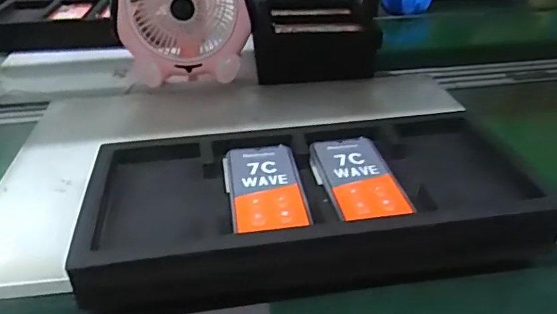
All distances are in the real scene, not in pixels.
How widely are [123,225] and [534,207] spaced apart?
1.297ft

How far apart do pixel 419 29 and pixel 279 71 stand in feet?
1.944

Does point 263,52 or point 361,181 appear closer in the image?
point 361,181

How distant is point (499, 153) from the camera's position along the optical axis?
60.6 cm

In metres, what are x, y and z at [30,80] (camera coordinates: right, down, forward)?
(-0.483, -0.150, 0.979)

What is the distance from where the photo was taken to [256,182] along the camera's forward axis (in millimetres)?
550

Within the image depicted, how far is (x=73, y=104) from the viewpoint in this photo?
0.841m

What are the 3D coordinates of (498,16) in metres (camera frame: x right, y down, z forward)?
(0.630, -0.403, 1.438)

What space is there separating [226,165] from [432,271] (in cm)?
25.2

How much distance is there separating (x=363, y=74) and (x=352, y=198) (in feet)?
1.516

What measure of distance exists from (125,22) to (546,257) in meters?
0.730

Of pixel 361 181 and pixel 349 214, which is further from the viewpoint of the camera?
pixel 361 181

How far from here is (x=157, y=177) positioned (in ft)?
1.814

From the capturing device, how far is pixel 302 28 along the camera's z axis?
0.941m

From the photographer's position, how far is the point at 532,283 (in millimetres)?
529

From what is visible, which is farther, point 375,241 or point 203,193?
point 203,193

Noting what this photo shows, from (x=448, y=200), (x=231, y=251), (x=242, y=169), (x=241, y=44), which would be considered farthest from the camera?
(x=241, y=44)

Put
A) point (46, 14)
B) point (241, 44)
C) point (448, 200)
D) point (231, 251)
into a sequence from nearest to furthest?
point (231, 251)
point (448, 200)
point (241, 44)
point (46, 14)

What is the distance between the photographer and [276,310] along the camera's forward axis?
484 millimetres

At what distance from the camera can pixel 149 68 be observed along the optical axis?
2.965 ft

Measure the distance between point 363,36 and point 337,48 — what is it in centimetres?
5.1

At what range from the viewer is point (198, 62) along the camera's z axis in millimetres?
901

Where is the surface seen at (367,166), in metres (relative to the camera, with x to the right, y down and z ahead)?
(0.102, 0.011, 0.572)
